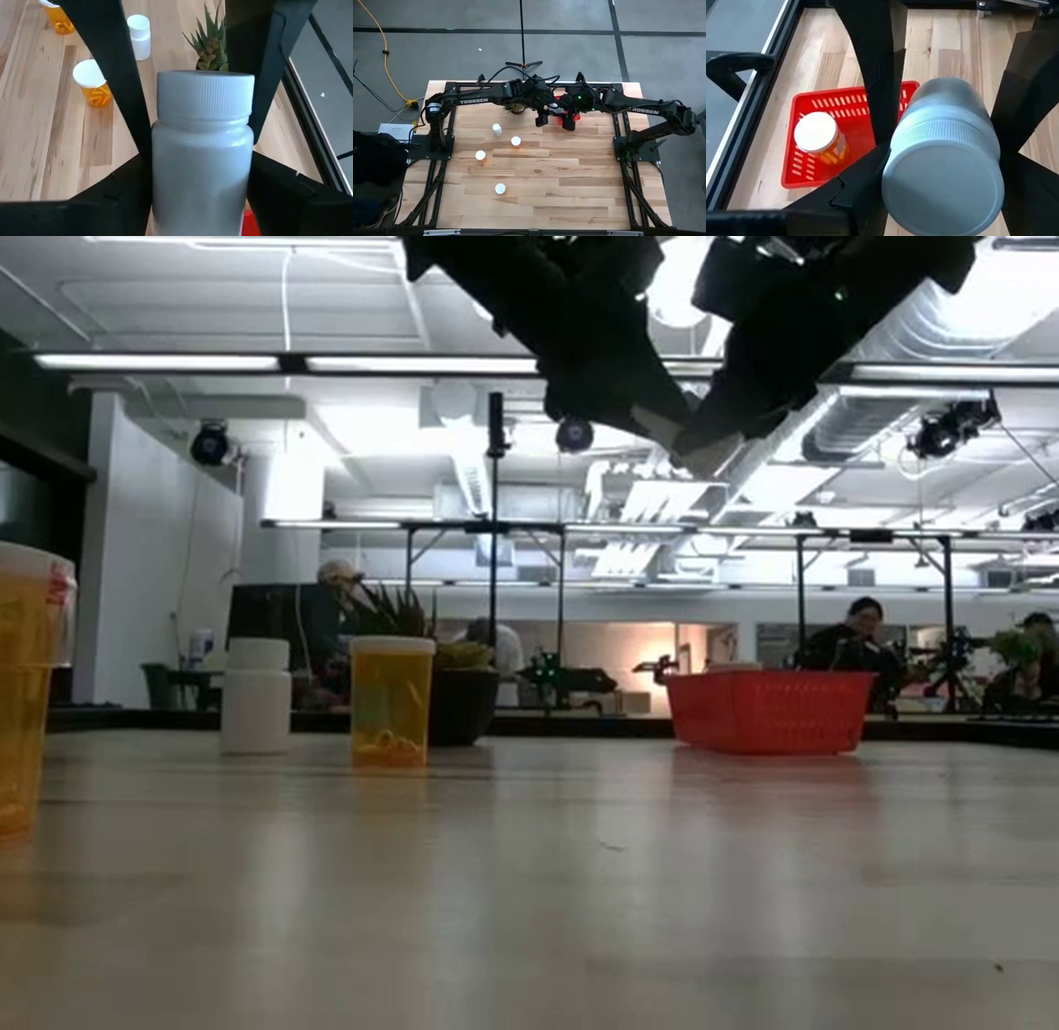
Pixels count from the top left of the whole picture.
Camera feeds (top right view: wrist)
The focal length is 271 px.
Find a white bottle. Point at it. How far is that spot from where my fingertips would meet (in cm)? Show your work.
Where the fingertips would meet: at (946, 158), depth ≈ 11.0 cm
White bottle: at (943, 164), depth ≈ 7.3 cm
Forward = object depth - fingertip depth = 7.3 - 11.0 = -3.7 cm
Right of the fingertips ≈ -0.4 cm
Down from the fingertips ≈ -0.5 cm
Distance = √(forward² + right² + down²) = √((-3.7)² + (-0.4)² + (-0.5)²) = 3.8 cm
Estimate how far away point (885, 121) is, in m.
0.110
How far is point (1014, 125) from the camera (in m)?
0.105
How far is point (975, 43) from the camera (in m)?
0.422
